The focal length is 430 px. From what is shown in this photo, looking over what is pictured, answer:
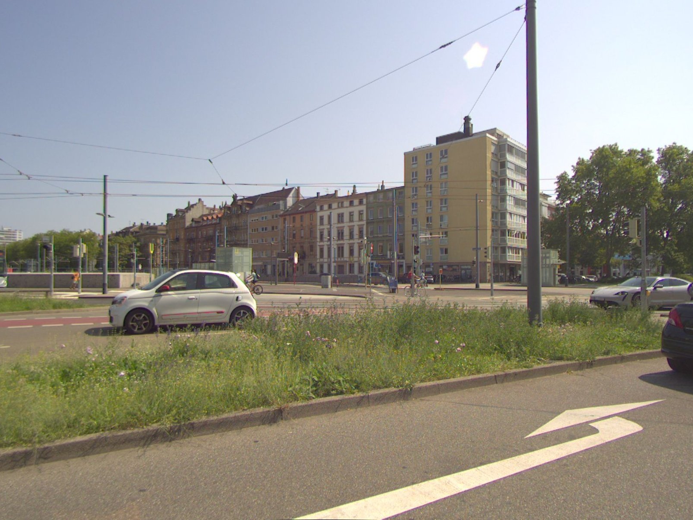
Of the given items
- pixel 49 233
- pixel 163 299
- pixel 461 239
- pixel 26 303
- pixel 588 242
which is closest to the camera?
pixel 163 299

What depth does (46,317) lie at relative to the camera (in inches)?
453

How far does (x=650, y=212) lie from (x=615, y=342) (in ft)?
212

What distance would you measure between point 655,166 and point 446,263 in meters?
35.3

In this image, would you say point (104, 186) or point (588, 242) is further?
point (588, 242)

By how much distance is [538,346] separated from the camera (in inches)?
273

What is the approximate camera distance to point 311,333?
7097mm

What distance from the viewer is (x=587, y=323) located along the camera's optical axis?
915 centimetres

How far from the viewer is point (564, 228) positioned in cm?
6278

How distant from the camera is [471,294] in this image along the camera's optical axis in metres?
26.1

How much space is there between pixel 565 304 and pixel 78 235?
2861 centimetres

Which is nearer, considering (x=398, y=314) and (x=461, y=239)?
(x=398, y=314)

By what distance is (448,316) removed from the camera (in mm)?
8604

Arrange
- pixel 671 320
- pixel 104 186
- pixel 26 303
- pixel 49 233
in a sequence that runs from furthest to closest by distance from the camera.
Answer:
pixel 104 186 > pixel 49 233 > pixel 26 303 > pixel 671 320

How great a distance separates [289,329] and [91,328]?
566 centimetres

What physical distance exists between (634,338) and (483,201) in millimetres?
63398

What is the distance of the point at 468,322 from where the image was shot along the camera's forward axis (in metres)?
8.83

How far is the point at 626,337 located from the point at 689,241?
227 ft

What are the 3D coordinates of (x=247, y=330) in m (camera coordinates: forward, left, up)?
(7.45, 1.74, -1.20)

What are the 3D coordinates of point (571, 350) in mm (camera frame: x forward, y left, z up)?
(6826, -3515, -1366)

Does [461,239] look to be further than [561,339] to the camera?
Yes

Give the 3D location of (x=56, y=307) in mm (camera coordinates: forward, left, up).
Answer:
(14042, 9830, -1562)

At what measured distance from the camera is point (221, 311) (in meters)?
10.8
